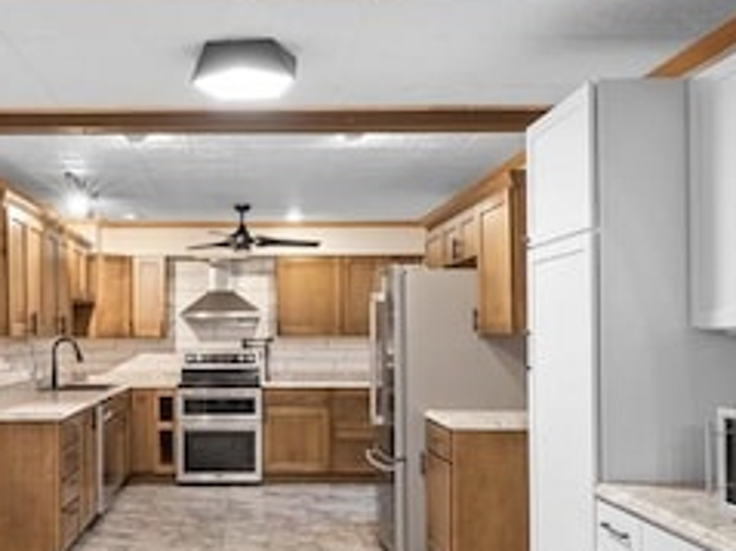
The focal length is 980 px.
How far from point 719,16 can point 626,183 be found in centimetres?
75

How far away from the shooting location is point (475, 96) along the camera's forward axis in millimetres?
4496

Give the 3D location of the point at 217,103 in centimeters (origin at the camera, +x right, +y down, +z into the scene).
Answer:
(-70, -77, 446)

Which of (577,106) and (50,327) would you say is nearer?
(577,106)

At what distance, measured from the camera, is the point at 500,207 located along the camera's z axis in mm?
5488

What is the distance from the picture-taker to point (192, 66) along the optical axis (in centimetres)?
379

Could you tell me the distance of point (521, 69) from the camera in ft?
13.3

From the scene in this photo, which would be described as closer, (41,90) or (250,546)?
(41,90)

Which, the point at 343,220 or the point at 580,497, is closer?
the point at 580,497

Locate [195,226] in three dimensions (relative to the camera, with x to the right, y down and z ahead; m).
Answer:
(-1.65, -0.45, 9.19)

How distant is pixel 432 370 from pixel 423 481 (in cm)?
65

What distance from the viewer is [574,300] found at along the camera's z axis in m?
3.35

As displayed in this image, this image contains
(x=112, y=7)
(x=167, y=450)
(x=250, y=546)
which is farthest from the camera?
(x=167, y=450)

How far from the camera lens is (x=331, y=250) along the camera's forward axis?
926cm

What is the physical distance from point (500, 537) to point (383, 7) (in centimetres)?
291

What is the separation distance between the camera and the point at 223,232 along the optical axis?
30.0 ft

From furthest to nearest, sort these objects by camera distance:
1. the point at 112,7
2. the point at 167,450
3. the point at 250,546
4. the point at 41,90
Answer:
1. the point at 167,450
2. the point at 250,546
3. the point at 41,90
4. the point at 112,7

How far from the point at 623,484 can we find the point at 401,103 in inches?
84.0

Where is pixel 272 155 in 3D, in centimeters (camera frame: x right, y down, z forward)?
(-59, -70, 587)

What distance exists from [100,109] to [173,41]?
1.14m

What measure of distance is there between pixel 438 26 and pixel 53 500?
3.44 m

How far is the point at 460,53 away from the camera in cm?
380

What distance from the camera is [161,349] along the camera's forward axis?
9409 mm
